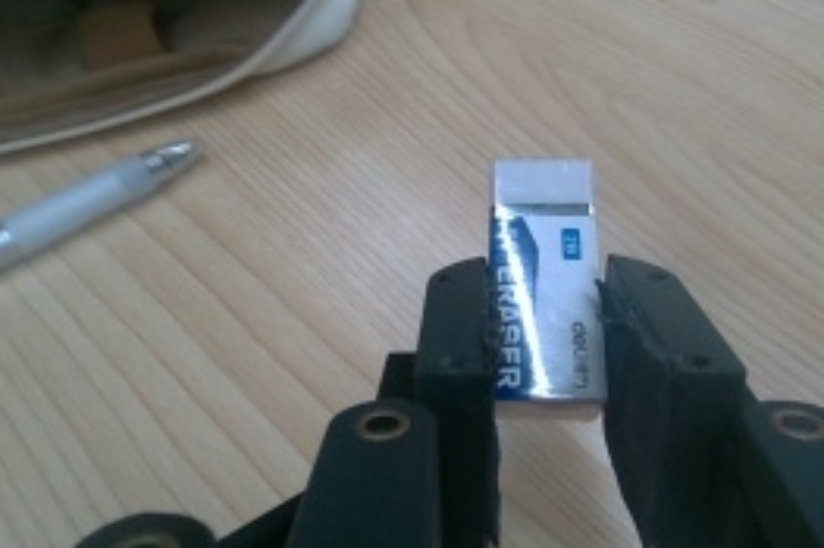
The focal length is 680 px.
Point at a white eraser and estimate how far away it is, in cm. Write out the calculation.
Position in the image: (546, 214)
Endpoints: (541, 162), (552, 412)
Size in pixels = √((552 − 541)² + (412 − 162)²) = 250 px
Actual size ≈ 3.5 cm
Depth = focal length × actual size ÷ size in pixels = 680 × 3.5 ÷ 250 = 9.5 cm
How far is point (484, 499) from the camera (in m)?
0.08
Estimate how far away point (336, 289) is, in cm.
16.9
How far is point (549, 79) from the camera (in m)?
0.20
